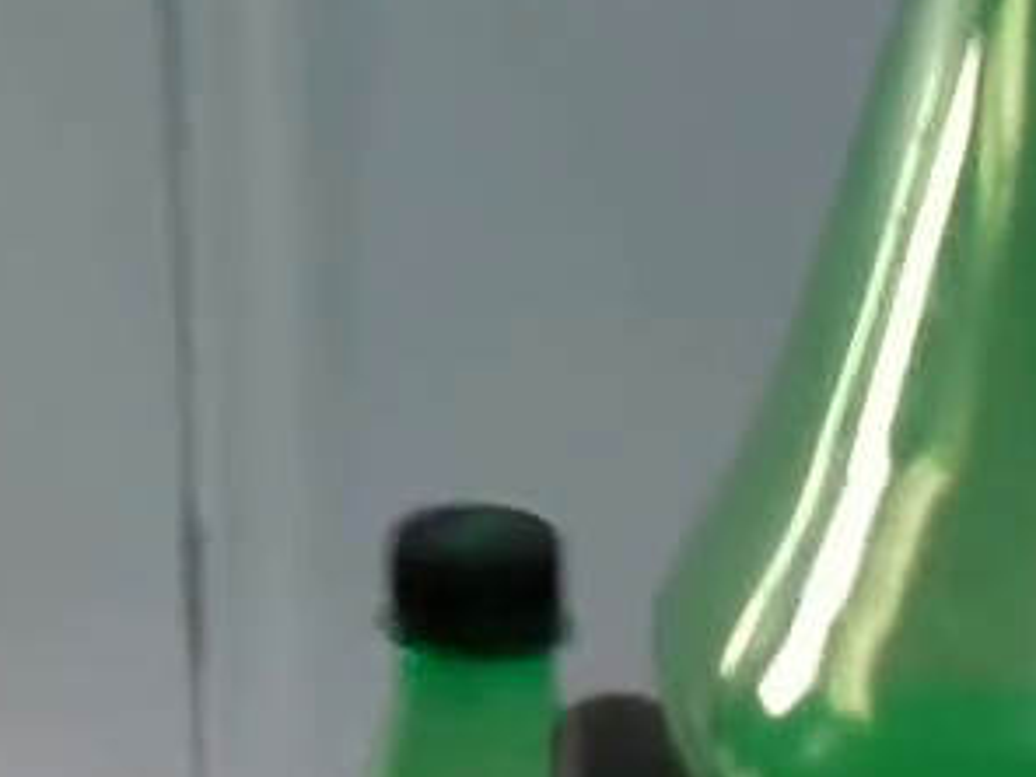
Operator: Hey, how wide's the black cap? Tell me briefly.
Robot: Approximately 1.0 in.
